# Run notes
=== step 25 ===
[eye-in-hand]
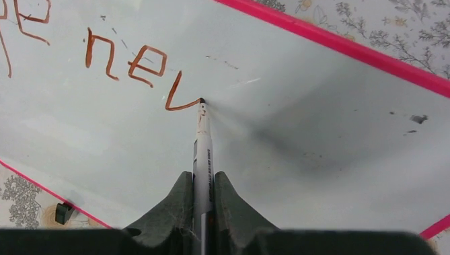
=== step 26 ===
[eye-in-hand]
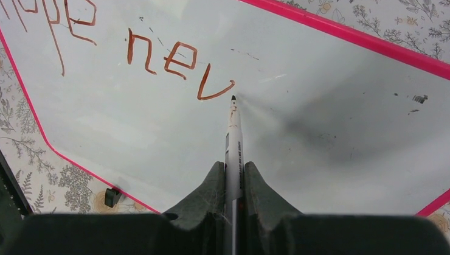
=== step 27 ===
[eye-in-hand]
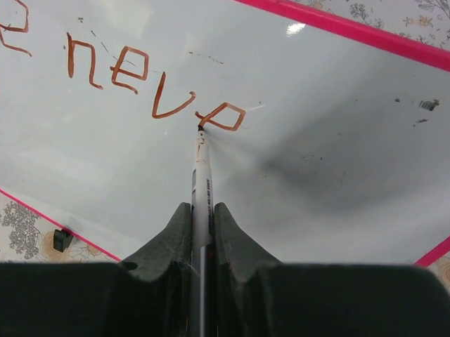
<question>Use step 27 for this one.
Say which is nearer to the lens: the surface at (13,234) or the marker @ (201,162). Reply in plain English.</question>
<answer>The marker @ (201,162) is nearer the lens.</answer>
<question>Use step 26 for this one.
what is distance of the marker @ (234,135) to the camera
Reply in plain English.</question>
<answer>It's roughly 15.2 cm from the lens.</answer>
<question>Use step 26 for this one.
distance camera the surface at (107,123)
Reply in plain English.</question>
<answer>28.9 cm from the camera.</answer>
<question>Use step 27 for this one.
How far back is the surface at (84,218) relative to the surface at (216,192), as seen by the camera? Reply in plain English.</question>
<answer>Estimated 10.6 cm.</answer>
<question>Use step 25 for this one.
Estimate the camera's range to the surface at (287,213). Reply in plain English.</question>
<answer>Estimated at 21.2 cm.</answer>
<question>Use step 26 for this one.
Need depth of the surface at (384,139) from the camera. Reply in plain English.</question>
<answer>Maybe 15.7 cm.</answer>
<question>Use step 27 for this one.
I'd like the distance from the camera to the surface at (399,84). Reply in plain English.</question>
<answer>The camera is 12.7 cm from the surface at (399,84).</answer>
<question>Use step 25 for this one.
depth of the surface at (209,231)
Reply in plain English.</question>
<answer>Its depth is about 10.0 cm.</answer>
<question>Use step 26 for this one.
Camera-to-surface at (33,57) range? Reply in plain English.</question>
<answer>Approximately 28.2 cm.</answer>
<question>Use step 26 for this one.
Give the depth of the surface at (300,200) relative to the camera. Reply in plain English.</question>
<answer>Approximately 21.9 cm.</answer>
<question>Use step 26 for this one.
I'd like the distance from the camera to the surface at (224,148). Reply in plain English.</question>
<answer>That's 22.6 cm.</answer>
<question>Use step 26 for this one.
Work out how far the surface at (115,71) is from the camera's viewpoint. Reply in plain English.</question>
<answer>Maybe 23.4 cm.</answer>
